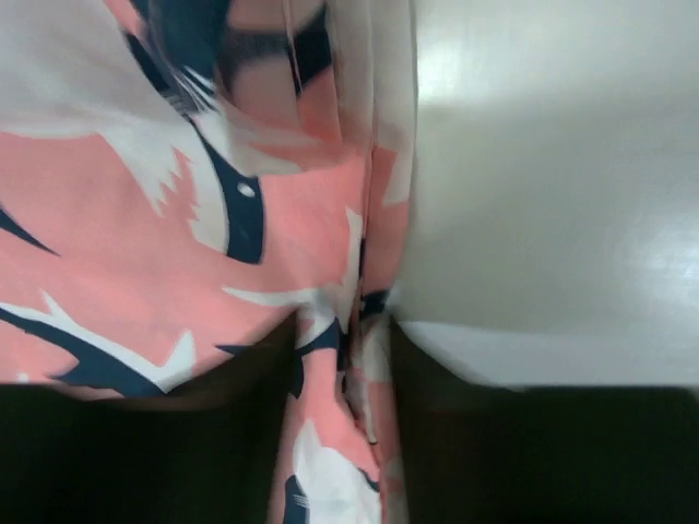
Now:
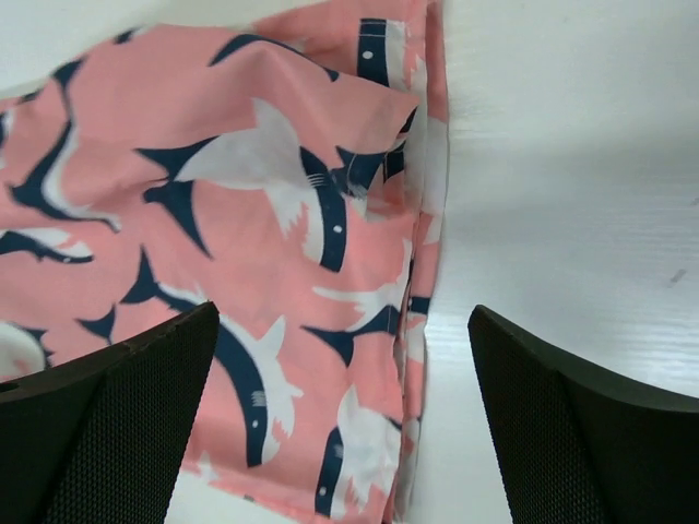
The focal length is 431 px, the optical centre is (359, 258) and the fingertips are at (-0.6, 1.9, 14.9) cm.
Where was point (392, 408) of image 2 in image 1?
[362, 459]
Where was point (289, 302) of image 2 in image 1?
[193, 311]
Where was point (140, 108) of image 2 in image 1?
out of view
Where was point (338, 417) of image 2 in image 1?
[293, 465]
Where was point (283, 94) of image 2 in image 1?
out of view
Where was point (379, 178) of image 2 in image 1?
[287, 89]
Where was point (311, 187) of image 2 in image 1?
[182, 119]
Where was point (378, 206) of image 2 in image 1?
[298, 146]
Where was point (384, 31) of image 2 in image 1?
out of view
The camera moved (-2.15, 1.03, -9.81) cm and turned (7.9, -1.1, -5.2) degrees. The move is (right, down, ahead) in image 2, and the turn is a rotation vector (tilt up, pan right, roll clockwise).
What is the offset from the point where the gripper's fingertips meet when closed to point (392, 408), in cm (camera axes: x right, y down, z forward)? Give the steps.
In image 1: (362, 459)
Lens distortion: small
Corrected for the turn = (362, 459) rotated by (-7.9, 1.1, 5.2) degrees = (348, 537)
Disparity in y = 537 - 408 = 129 px
Pixels from centre = 537 - 258 = 279 px
Depth = (focal length * move down - pixels from centre * move ahead) / disparity = (431 * 1.03 - 279 * (-9.81)) / 129 = (443.93 - (-2736.99)) / 129 = 3180.92 / 129 = 24.7 cm
Right of the camera = (x - centre x) * depth / focal length = (392 - 359) * 24.7 / 431 = 1.9 cm
Down from the camera = (y - centre y) * depth / focal length = (408 - 258) * 24.7 / 431 = 8.6 cm
From the fingertips = (right, down, depth) - fingertips = (1.9, 8.6, 24.7) - (-0.6, 1.9, 14.9) = (2.5, 6.7, 9.8) cm
Is that point where the fingertips would close? no
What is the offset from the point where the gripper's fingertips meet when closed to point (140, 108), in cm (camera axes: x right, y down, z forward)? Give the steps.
In image 1: out of view, so can't triangulate
Estimated depth: about 21.1 cm
Right of the camera: about -10.9 cm
Down from the camera: about -7.5 cm
From the fingertips = (right, down, depth) - fingertips = (-10.9, -7.5, 21.1) - (-0.6, 1.9, 14.9) = (-10.3, -9.4, 6.2) cm
Is that point where the fingertips would close? no
